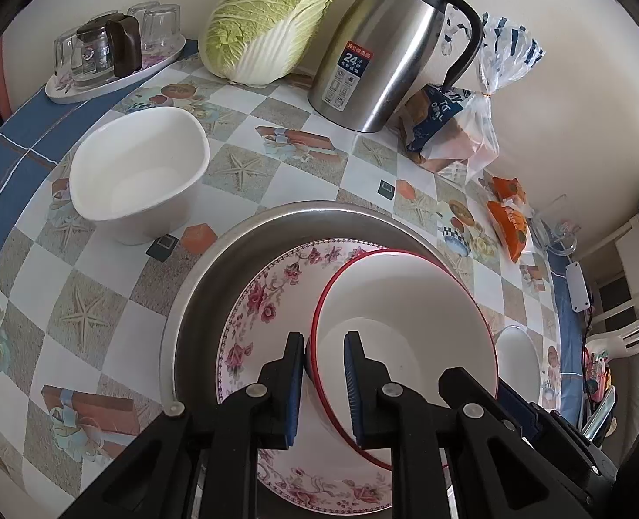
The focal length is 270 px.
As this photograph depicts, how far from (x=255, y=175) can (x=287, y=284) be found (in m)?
0.131

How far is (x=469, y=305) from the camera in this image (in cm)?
14.1

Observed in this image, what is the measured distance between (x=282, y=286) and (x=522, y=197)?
0.486 metres

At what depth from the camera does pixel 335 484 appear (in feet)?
0.378

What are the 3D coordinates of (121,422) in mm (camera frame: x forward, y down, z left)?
(119, 110, 138)

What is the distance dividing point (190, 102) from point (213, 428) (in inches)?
13.42

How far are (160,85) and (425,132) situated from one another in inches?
14.31

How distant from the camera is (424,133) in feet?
0.992

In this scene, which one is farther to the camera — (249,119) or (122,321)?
(249,119)

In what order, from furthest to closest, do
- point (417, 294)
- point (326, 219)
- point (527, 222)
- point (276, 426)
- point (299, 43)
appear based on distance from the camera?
point (527, 222), point (299, 43), point (326, 219), point (417, 294), point (276, 426)

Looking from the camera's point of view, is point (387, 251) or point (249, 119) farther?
point (249, 119)

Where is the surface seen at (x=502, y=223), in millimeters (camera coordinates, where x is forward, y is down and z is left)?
(339, -58, -280)

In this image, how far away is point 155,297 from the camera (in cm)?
16.8

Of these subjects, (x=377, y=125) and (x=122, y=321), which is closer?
(x=122, y=321)

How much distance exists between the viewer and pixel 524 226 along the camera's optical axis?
0.331 metres

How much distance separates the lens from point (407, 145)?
344 mm

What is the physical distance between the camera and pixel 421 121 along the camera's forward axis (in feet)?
1.013

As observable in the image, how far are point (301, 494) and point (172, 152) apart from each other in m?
0.271

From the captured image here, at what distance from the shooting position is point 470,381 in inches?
3.98

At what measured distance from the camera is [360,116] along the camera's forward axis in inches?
12.45

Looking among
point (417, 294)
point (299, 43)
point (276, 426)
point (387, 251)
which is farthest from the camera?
point (299, 43)

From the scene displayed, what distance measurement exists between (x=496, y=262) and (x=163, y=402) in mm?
404

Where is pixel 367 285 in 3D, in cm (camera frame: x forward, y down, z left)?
(14.8, 1.5, -2.7)
